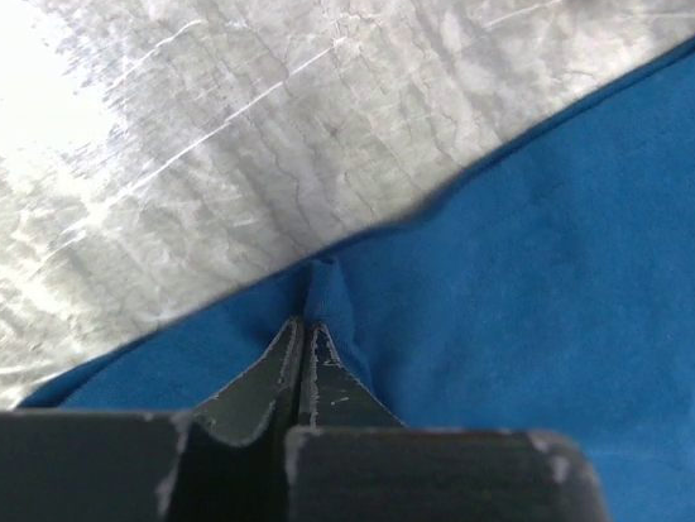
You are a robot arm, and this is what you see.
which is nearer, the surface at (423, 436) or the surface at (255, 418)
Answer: surface at (423, 436)
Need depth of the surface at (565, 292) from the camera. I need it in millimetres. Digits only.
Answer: 175
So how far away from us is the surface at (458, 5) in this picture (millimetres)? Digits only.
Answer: 128
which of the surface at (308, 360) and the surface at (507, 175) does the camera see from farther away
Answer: surface at (507, 175)
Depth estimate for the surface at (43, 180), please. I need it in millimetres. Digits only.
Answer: 124
